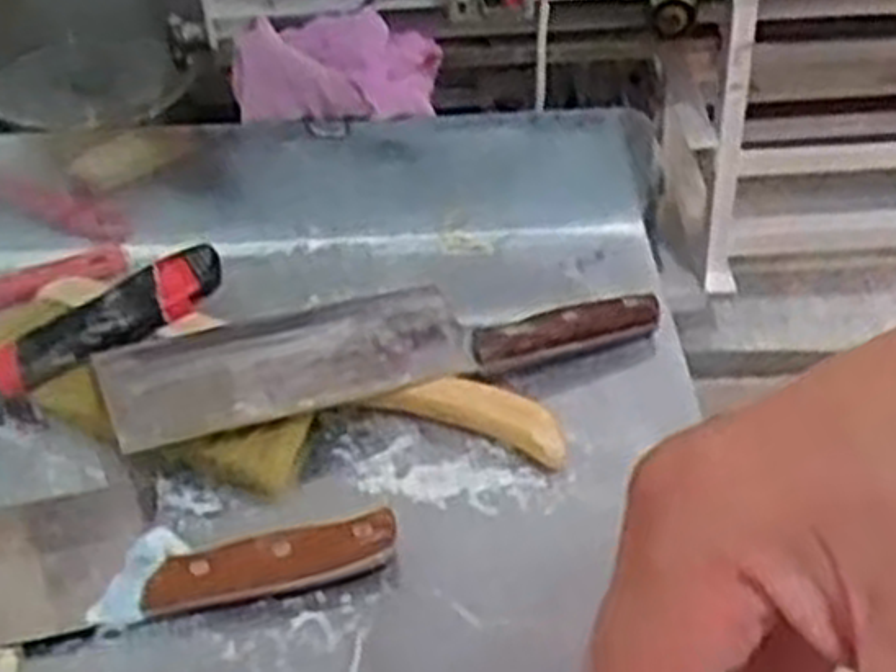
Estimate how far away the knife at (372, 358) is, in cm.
75.9
